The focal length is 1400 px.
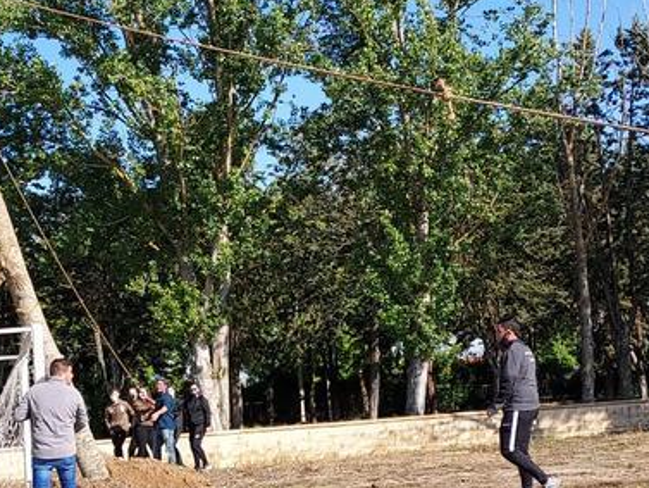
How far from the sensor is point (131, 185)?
30276 millimetres

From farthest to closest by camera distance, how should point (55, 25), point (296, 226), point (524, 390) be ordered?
point (296, 226)
point (55, 25)
point (524, 390)

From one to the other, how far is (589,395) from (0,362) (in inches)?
933

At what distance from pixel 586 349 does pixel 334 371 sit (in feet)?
42.2

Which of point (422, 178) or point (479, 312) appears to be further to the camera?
point (479, 312)

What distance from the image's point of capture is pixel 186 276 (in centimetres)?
3092

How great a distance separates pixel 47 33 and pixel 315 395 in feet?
76.3

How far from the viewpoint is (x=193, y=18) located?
30.4 m

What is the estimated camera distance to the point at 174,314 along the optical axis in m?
30.0

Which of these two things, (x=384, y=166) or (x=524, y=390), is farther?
(x=384, y=166)

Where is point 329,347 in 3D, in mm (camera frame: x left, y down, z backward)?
(-141, 3310, -44732)

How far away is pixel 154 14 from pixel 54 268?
8275mm

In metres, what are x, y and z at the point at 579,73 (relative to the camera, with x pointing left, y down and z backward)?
(-6.32, -4.25, -35.38)

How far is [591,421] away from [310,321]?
12.5 meters

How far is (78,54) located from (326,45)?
569 centimetres

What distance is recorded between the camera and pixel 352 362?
1827 inches

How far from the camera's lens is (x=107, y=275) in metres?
35.7

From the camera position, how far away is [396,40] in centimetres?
3131

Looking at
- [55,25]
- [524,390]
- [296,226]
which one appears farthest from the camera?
[296,226]

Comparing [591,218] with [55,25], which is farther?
[591,218]

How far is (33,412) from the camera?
12.5 meters

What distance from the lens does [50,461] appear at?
1266cm

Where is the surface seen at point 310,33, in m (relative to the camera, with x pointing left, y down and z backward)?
(0.32, -4.64, -30.97)
